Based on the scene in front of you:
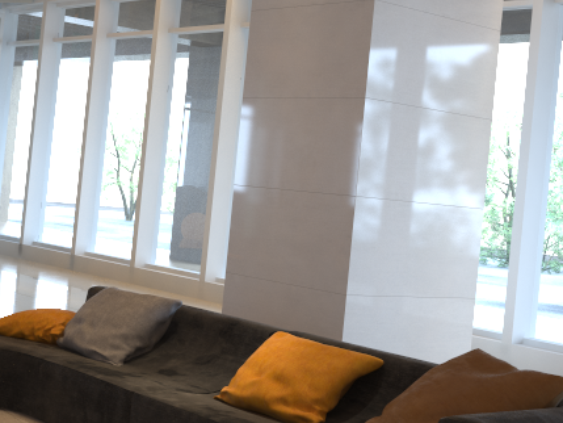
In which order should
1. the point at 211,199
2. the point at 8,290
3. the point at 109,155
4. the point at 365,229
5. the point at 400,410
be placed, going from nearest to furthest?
the point at 400,410 → the point at 365,229 → the point at 8,290 → the point at 211,199 → the point at 109,155

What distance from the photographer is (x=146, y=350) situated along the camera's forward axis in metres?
5.92

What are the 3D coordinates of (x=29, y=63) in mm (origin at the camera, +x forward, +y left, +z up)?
(16343, 3572, 2093)

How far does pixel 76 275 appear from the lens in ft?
46.0

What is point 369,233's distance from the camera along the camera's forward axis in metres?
7.45

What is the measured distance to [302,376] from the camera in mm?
4773

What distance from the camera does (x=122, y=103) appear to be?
14.4m

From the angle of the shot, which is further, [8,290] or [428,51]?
[8,290]

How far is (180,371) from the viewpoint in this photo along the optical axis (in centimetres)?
559

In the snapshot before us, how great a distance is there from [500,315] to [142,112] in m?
5.92

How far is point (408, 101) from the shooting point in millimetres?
7601

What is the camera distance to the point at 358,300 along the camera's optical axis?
7.44 meters

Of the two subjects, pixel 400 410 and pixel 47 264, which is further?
pixel 47 264

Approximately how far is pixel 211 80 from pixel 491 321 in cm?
473

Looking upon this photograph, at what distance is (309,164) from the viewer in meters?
7.71

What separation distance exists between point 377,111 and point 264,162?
3.33 feet

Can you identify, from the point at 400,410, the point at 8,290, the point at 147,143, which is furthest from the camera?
the point at 147,143

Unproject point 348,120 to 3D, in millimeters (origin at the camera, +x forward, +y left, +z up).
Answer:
(7445, -427, 585)

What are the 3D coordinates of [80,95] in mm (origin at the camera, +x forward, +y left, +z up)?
(15212, 2644, 1530)

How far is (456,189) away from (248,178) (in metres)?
1.44

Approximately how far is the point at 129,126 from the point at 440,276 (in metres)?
7.15

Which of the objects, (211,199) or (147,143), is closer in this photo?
(211,199)

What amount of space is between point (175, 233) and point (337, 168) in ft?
20.1
